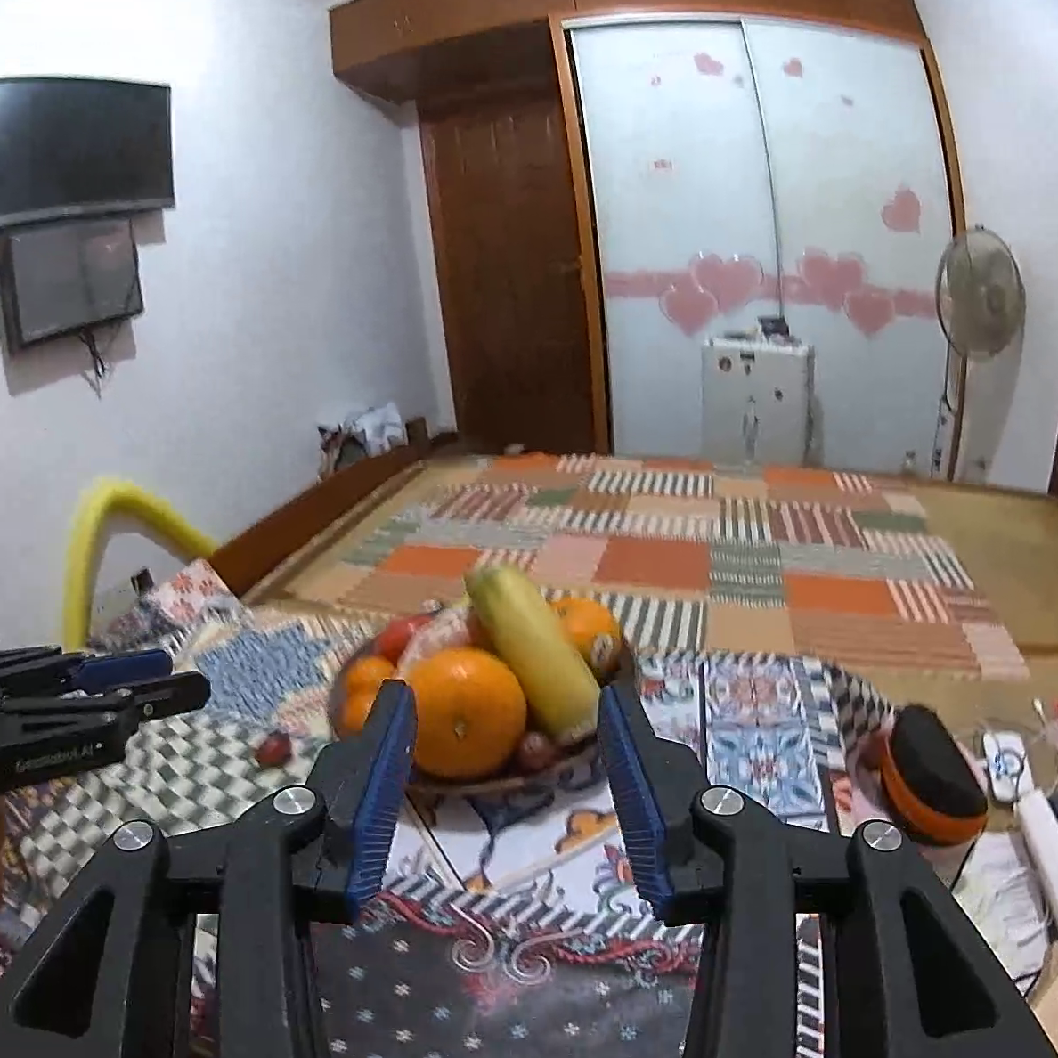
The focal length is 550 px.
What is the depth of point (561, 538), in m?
0.998
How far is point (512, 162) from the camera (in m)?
2.219
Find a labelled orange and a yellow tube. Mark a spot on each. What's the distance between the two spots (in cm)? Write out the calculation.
Labelled orange: at (471, 706), depth ≈ 25.1 cm
Yellow tube: at (109, 493), depth ≈ 113.9 cm
Gap in the image plane ≈ 101.6 cm
Depth gap = 113.9 - 25.1 = 88.8 cm
Total distance = sqrt(gap in the image plane^2 + depth gap^2) = sqrt(101.6^2 + 88.8^2) = 134.9 cm
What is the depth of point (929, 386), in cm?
156.9
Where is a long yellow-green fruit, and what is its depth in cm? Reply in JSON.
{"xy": [525, 630], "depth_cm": 28.8}
